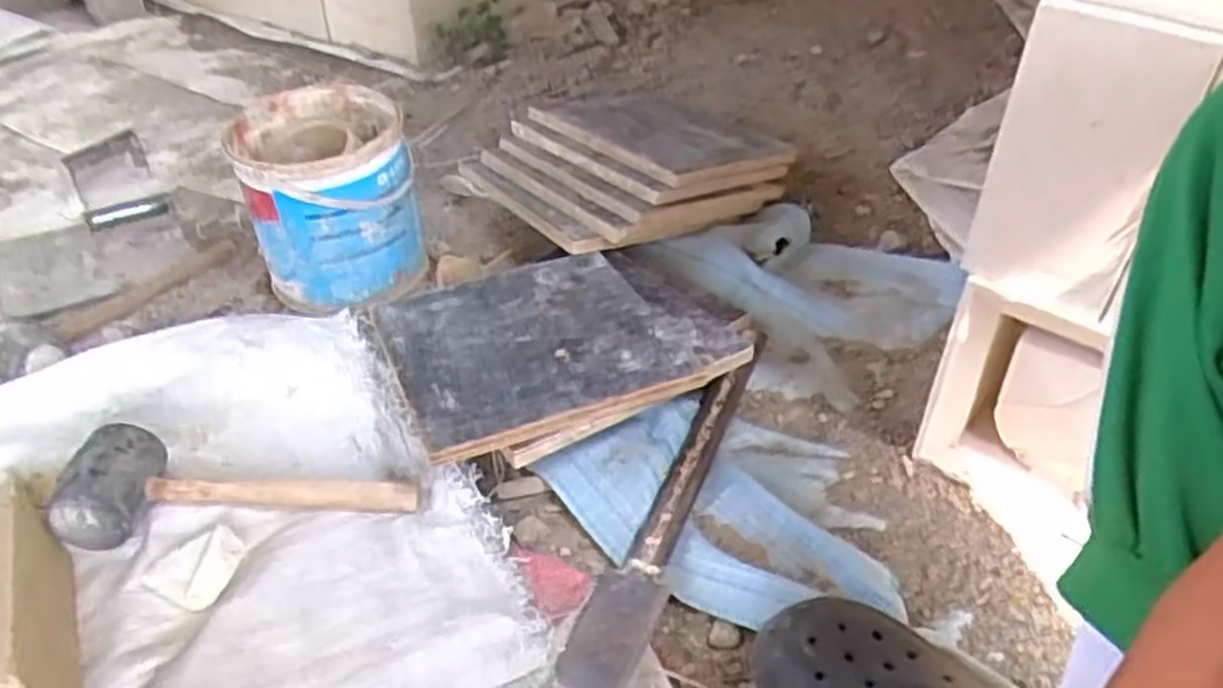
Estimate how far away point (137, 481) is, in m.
0.720
